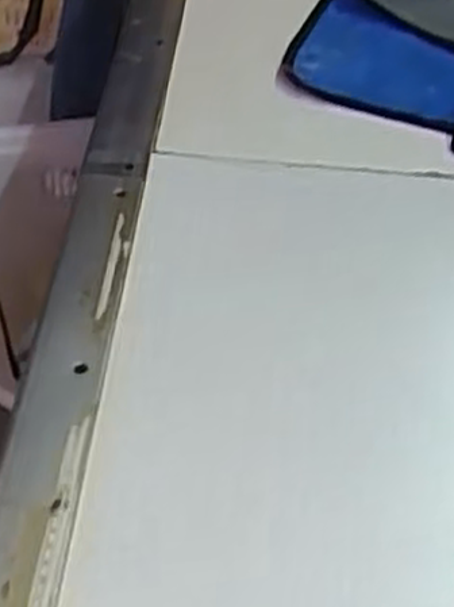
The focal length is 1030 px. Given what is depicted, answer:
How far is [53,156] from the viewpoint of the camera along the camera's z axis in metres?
1.85

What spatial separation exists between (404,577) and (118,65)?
0.60m

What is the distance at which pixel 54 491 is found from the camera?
22.74 inches

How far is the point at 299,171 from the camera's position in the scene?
33.59 inches

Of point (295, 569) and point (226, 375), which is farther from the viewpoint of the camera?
point (226, 375)

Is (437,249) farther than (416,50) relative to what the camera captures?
No

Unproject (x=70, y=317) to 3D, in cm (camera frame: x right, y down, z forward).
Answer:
(-10.4, 0.9, 68.8)

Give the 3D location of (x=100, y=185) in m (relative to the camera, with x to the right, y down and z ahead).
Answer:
(-0.099, -0.092, 0.812)

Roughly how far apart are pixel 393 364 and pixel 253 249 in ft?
0.49

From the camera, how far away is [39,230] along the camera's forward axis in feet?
6.68

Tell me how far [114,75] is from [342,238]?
1.038 feet

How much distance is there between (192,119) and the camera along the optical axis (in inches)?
35.29

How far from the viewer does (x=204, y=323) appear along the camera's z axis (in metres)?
0.71

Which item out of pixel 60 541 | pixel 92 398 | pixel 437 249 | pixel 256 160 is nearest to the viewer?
pixel 60 541

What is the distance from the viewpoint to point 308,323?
71.9 cm

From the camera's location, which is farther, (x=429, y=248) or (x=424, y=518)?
(x=429, y=248)

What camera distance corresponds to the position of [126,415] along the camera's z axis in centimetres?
64.2

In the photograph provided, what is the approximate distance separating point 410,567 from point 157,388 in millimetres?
199

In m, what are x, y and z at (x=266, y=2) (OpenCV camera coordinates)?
(0.063, -0.474, 1.637)

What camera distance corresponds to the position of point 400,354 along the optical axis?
0.69 m

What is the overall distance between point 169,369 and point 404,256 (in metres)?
0.20

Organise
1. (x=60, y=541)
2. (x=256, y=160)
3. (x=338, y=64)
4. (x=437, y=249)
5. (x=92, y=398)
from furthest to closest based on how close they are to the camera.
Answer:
(x=338, y=64) → (x=256, y=160) → (x=437, y=249) → (x=92, y=398) → (x=60, y=541)
